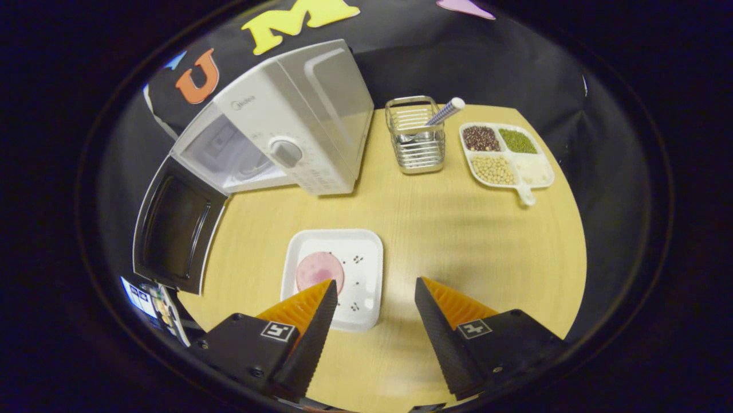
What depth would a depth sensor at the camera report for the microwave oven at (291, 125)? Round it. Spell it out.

Six inches.

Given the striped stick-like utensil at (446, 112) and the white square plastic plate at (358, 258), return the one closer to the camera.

The striped stick-like utensil.

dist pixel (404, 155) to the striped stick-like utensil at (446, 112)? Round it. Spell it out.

Four inches.

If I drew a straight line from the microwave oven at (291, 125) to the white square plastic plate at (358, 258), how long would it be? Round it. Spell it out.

Eight inches.

